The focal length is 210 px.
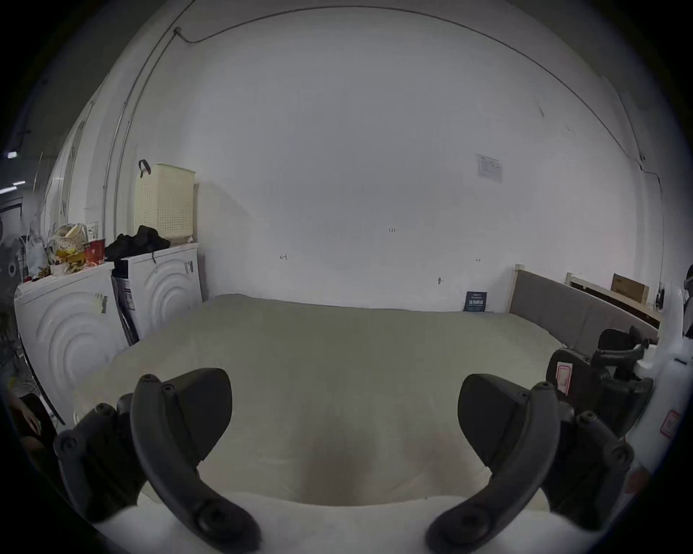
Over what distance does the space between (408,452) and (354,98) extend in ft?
5.395

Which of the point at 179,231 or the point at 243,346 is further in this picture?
the point at 179,231

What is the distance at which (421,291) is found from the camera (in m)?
1.225

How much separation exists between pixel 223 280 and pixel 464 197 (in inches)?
66.62

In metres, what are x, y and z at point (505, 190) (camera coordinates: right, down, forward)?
(1.079, -0.596, 1.040)

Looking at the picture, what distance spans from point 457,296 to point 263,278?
1277mm

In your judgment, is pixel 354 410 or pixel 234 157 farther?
pixel 234 157

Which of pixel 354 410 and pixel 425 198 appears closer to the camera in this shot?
pixel 354 410

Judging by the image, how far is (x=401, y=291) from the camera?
1.227 m

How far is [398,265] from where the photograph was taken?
119.5 centimetres

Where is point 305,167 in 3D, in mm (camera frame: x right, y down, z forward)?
(-248, -653, 1087)

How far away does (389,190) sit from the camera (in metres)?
1.099

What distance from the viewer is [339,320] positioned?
3.262ft

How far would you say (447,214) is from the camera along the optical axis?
111.1 cm

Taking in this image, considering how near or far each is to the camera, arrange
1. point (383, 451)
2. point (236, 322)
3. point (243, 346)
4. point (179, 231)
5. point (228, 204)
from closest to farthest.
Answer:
point (383, 451)
point (243, 346)
point (236, 322)
point (179, 231)
point (228, 204)

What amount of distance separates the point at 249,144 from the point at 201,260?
88.3 cm

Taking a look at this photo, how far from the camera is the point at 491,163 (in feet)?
3.304

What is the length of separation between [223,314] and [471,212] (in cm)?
155.5

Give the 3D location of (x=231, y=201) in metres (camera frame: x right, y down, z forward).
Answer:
(-0.753, -0.498, 1.145)

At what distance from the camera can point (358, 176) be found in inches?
42.89

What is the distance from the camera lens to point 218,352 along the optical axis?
620mm

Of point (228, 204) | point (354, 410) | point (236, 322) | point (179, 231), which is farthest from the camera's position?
point (228, 204)

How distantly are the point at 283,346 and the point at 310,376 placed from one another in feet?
0.659
